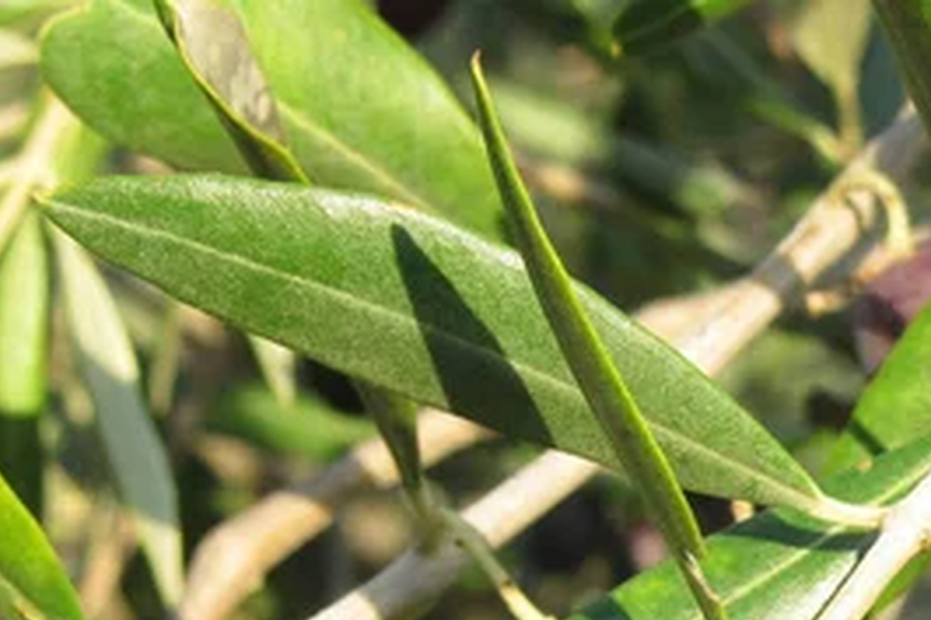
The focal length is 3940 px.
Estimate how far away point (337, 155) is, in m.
0.35
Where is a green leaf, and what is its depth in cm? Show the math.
Position in the image: (418, 317)
Edges: (68, 190), (817, 499)
Apparent size = √((817 - 68)² + (499 - 190)²) = 810 px
Physical size ≈ 6.0 cm
Distance from the camera = focal length × physical size / apparent size = 3940 × 6.0 / 810 = 29.2 cm
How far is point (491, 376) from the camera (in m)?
0.29
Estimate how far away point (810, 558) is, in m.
0.30
